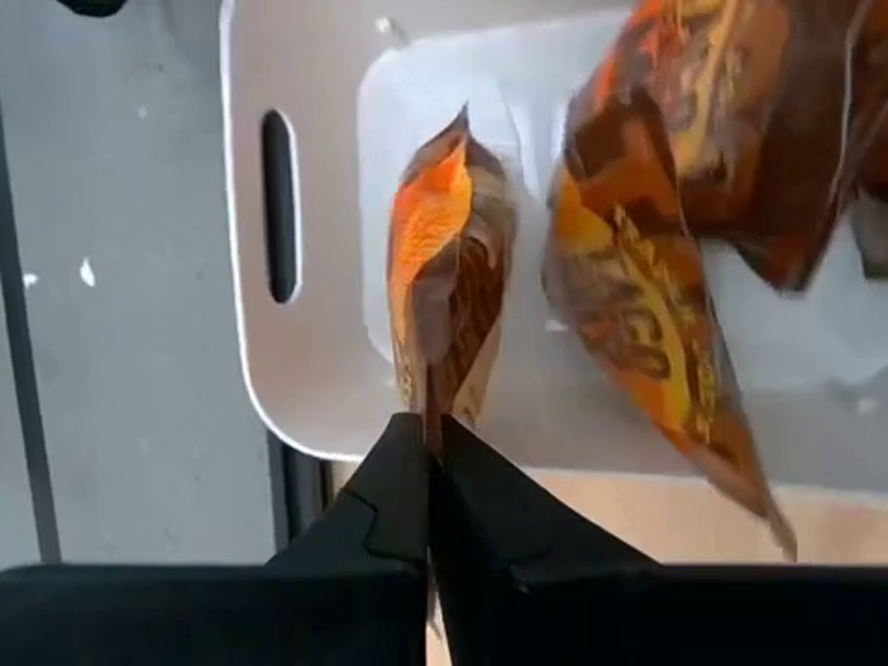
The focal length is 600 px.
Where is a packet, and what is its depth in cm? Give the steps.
Pixel: (452, 230)
Edge pixels: (388, 273), (504, 287)
Size in pixels = √((504 - 388)² + (287 - 273)²) = 117 px
Actual size ≈ 2.7 cm
Distance = focal length · actual size / size in pixels = 600 · 2.7 / 117 = 13.8 cm
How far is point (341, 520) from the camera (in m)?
0.066
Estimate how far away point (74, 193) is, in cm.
130.5
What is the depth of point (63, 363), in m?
1.397
